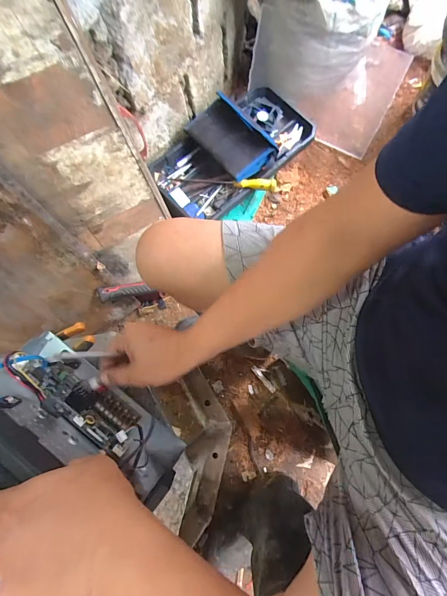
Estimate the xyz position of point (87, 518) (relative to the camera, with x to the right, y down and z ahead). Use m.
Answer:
(-0.081, 0.131, 0.190)

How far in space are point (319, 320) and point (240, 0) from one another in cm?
107.2

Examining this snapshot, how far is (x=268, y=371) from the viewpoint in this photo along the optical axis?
0.823m

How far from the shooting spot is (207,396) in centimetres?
79.3

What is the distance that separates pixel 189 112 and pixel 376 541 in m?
0.998

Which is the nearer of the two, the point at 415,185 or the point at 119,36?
the point at 415,185

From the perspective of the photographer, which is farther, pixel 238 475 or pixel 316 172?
pixel 316 172

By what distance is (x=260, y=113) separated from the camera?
884 millimetres

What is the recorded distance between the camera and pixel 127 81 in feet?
2.242

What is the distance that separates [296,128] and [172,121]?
0.343 meters

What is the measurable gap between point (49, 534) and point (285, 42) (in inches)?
45.66

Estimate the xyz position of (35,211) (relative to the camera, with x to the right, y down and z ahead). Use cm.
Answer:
(-34.5, -16.0, 58.8)

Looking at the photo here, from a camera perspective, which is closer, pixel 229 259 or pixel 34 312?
pixel 229 259

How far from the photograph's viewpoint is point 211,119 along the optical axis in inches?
33.11

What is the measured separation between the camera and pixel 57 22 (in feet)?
1.445

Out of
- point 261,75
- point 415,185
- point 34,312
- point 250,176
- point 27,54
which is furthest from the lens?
point 261,75

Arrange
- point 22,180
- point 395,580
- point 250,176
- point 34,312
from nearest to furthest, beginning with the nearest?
point 395,580
point 22,180
point 34,312
point 250,176

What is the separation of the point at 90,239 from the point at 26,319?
0.740 feet

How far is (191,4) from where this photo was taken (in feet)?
2.311

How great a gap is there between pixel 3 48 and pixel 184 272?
1.322 feet

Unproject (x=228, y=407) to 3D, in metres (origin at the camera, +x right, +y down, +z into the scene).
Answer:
(0.013, 0.278, 0.813)

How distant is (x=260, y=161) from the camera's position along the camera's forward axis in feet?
2.692

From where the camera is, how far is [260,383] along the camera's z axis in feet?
2.671
